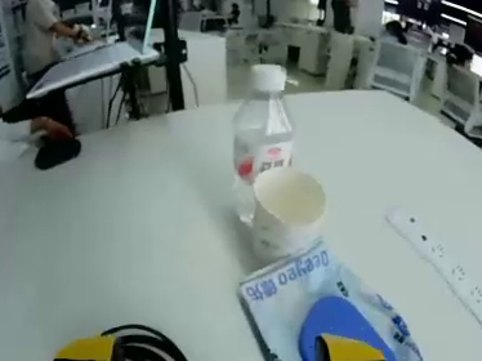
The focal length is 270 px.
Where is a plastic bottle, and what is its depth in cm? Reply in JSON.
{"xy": [263, 128], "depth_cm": 23.3}
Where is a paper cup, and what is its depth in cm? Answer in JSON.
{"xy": [291, 201], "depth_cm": 22.9}
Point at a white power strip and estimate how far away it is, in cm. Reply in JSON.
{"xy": [406, 223], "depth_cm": 30.7}
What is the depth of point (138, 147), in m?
0.467
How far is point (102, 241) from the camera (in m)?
0.305
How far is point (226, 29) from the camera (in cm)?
400.7
